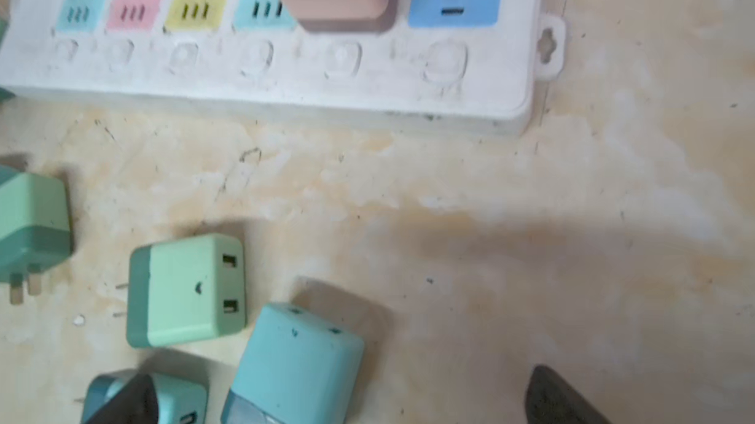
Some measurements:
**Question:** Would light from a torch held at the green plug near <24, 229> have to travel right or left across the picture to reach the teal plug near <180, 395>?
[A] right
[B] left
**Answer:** A

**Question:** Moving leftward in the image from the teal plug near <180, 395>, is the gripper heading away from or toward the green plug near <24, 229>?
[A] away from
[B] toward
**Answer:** B

